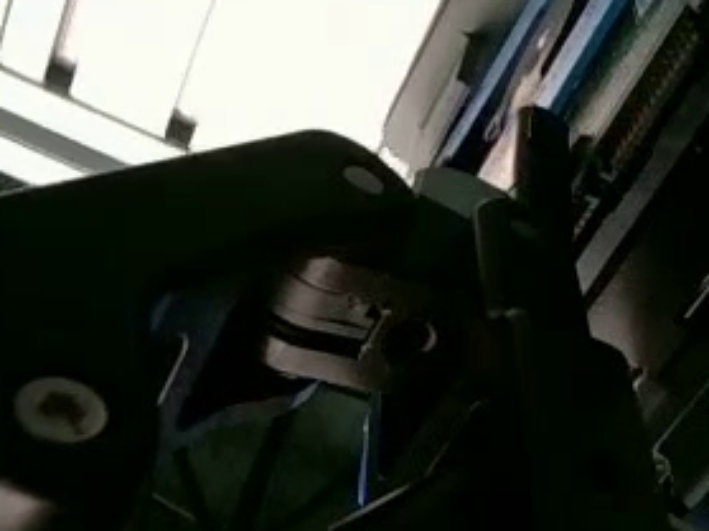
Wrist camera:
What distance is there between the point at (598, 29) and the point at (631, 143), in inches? 1.6 inches
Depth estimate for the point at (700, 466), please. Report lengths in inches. 4.8 inches
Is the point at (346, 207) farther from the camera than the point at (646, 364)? No
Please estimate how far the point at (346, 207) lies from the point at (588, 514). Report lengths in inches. 1.8 inches
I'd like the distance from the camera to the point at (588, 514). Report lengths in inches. 3.0 inches
